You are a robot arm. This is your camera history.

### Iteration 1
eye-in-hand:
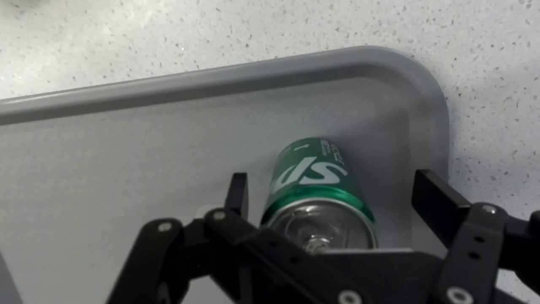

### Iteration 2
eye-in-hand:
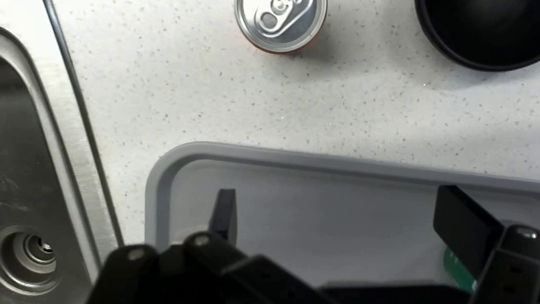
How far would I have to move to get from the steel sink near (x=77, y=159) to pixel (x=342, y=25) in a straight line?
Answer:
Approx. 27.7 cm
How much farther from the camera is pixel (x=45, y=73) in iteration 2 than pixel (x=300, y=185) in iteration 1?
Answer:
19.5 cm
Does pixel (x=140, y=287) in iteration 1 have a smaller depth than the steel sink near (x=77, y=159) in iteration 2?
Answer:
Yes
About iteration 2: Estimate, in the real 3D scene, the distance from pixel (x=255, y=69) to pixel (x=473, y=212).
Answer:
Approx. 23.9 cm
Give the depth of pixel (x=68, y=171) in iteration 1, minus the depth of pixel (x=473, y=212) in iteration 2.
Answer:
12.2 cm
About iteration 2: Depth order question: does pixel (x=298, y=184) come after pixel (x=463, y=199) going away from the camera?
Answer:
Yes
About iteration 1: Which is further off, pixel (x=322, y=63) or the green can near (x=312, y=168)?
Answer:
Pixel (x=322, y=63)
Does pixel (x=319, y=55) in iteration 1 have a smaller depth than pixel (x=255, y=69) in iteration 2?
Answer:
Yes
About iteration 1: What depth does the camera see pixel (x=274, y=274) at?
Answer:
Approx. 8.3 cm
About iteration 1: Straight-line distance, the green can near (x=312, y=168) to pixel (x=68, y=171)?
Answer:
Approx. 21.1 cm
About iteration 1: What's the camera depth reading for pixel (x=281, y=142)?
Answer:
Approx. 23.1 cm
